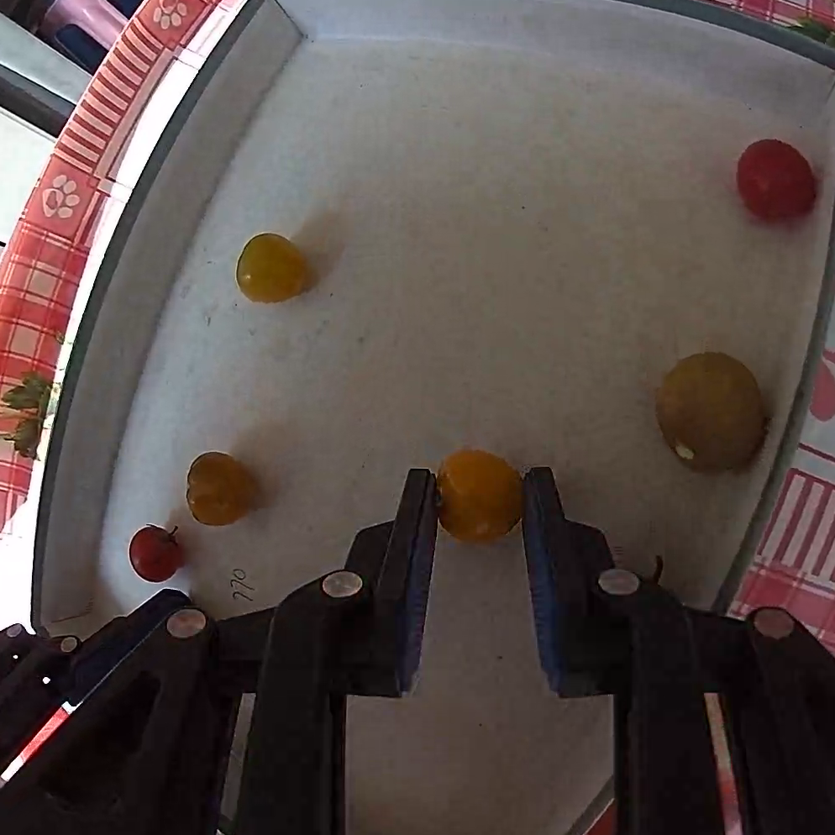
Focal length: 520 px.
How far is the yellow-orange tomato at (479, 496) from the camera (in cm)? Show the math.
Actual size ≈ 2.2 cm
Endpoints: (479, 450), (479, 541)
Size in the image = 541 − 450 = 91 px
Distance from the camera = focal length × actual size / size in the image = 520 × 2.2 / 91 = 12.6 cm
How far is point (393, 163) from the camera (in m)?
0.16
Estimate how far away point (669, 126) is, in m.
0.14
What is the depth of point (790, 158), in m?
0.11
